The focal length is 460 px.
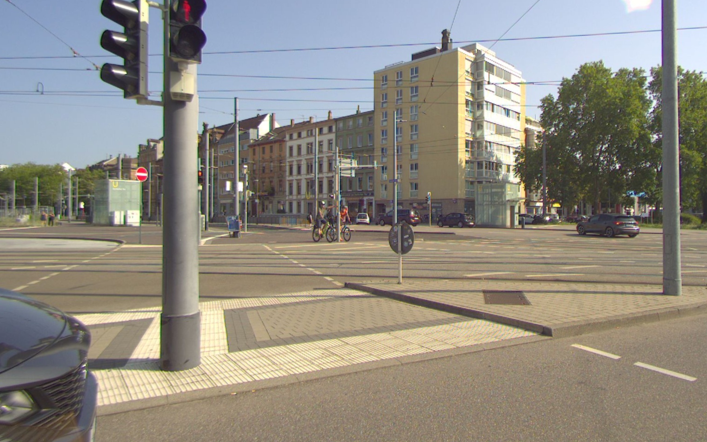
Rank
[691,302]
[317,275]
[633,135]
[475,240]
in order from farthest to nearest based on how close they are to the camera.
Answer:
[633,135] > [475,240] > [317,275] > [691,302]

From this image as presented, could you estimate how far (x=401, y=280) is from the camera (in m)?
8.48

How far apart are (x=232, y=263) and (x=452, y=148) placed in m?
52.1

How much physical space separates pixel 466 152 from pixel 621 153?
1923cm

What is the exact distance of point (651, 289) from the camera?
23.6ft

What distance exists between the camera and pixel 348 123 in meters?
75.6

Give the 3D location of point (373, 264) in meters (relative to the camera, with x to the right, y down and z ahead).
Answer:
(0.55, 1.08, 11.87)

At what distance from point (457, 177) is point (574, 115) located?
17.2 m

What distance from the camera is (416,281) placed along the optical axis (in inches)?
332

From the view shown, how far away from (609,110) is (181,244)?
55690mm

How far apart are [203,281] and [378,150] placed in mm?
62558

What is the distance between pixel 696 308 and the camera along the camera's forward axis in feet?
20.8

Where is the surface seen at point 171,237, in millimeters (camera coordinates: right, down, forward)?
(-1581, 139, 4106)

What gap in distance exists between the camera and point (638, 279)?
363 inches

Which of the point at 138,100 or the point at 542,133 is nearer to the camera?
the point at 138,100

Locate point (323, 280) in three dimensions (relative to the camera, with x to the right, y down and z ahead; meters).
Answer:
(-0.61, 1.19, 9.65)

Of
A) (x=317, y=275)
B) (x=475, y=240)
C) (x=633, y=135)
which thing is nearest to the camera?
(x=317, y=275)

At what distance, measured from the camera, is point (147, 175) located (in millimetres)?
20622

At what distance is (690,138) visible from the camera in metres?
49.9

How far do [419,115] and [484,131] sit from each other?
9563mm

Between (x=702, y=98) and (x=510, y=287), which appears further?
(x=702, y=98)

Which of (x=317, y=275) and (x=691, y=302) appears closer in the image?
(x=691, y=302)

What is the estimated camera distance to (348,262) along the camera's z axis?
486 inches
